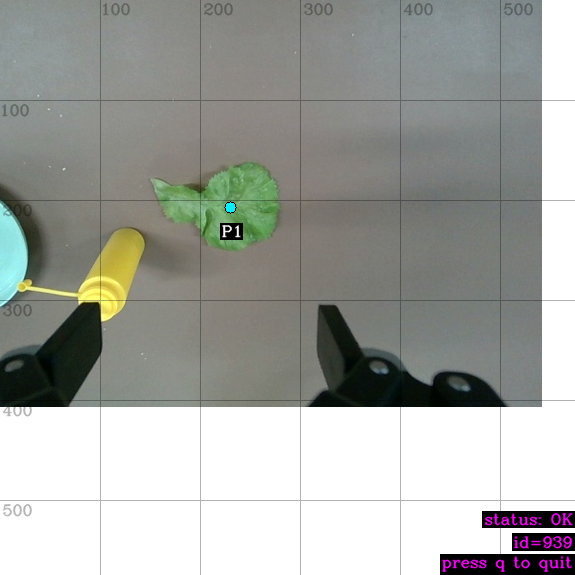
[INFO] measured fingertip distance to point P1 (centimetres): 32.2
